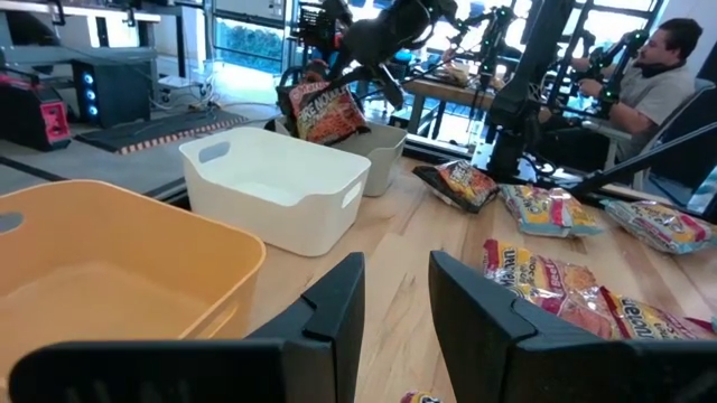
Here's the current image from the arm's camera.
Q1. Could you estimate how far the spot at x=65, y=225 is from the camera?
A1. 12.0 inches or so.

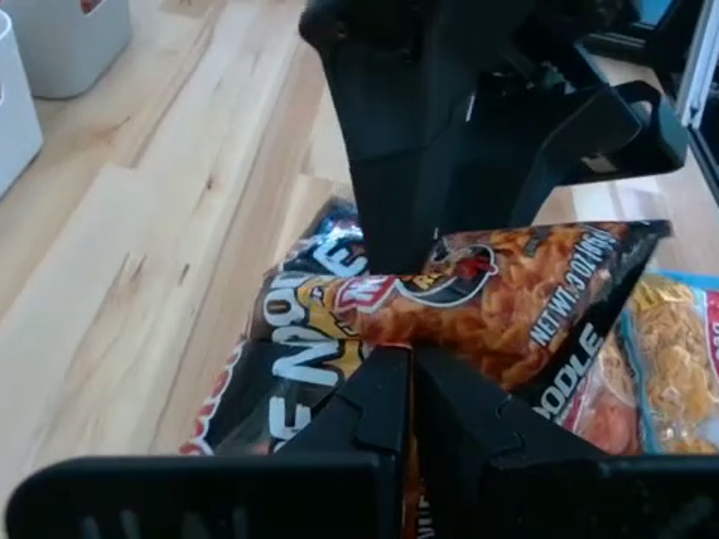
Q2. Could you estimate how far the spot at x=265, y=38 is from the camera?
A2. 19.2 inches or so.

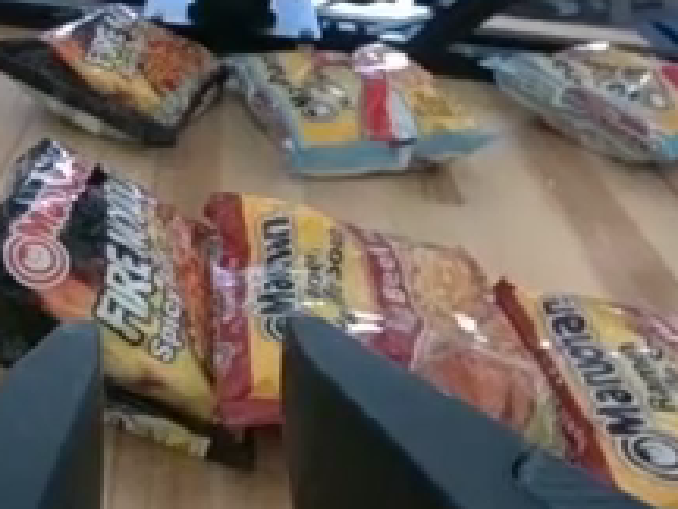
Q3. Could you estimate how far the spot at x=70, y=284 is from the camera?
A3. 13.2 inches or so.

